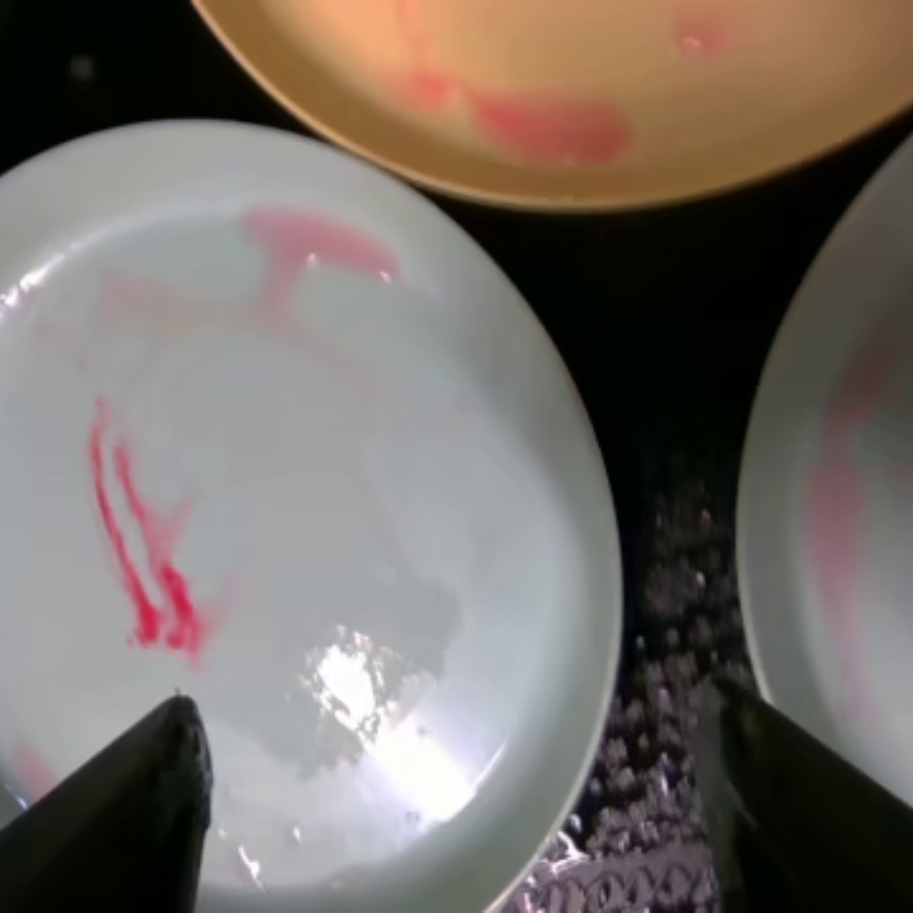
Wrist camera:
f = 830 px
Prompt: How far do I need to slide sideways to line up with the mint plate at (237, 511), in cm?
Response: 4.4 cm to the left

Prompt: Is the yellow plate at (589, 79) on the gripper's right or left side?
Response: right

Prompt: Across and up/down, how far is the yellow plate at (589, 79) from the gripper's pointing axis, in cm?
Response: 3.0 cm to the right; 7.1 cm up

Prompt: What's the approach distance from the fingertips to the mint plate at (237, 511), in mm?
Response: around 92 mm

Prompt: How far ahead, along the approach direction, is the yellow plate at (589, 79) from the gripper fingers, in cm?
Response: around 10.1 cm

